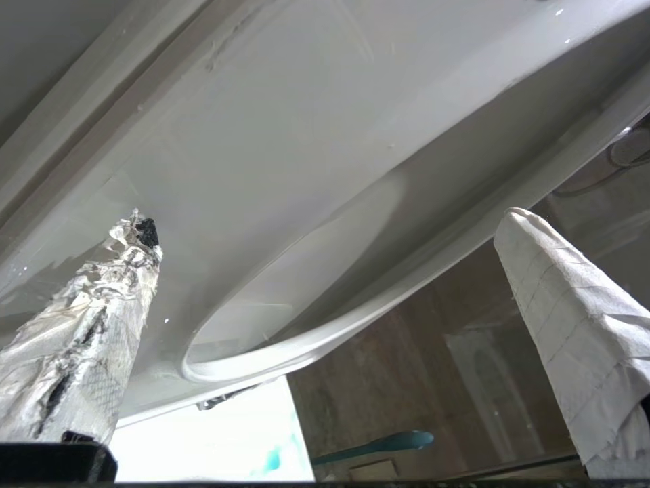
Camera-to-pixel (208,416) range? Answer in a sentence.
The scene depth at pixel (208,416) is 40.0 centimetres.
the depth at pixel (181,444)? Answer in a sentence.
The range from the camera to pixel (181,444) is 36.3 centimetres.
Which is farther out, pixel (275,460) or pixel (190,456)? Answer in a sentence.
Of pixel (275,460) and pixel (190,456), the one farther from the camera is pixel (275,460).
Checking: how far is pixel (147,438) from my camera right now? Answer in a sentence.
Seen from the camera, pixel (147,438) lies at a depth of 34.4 centimetres.
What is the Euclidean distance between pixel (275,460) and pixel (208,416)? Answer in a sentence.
A string stretched from pixel (275,460) to pixel (208,416) would measure 8.8 centimetres.
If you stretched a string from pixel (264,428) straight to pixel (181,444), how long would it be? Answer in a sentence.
The direct distance between pixel (264,428) and pixel (181,444) works out to 10.1 centimetres.
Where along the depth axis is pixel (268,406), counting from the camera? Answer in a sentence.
The depth of pixel (268,406) is 46.0 centimetres.
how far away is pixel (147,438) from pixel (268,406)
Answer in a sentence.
Taking depth into account, pixel (268,406) and pixel (147,438) are 14.4 centimetres apart.
